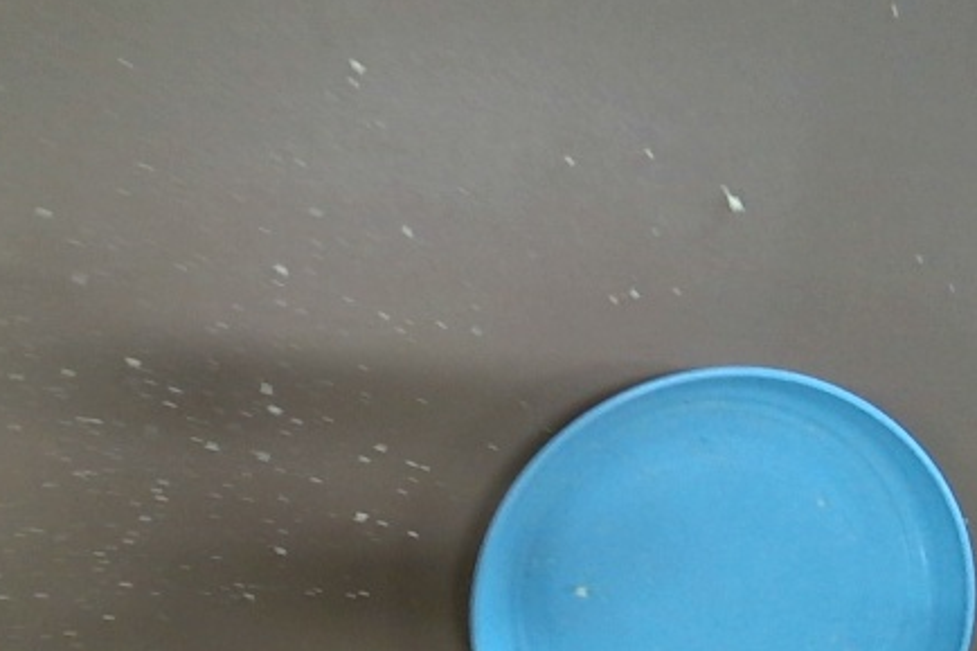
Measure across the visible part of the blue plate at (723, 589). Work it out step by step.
True span ≈ 19.9 cm
Edges: (472, 588), (976, 600)
Span in pixels = √((976 − 472)² + (600 − 588)²) = 504 px
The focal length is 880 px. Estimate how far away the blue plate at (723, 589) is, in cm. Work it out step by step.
Depth = focal length × true span / span in pixels = 880 × 19.9 / 504 = 34.7 cm
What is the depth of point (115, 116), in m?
0.33
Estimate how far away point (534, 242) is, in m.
0.34
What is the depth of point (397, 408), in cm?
35.3
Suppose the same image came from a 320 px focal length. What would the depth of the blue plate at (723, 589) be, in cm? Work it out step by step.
Depth = focal length × true span / span in pixels = 320 × 19.9 / 504 = 12.6 cm
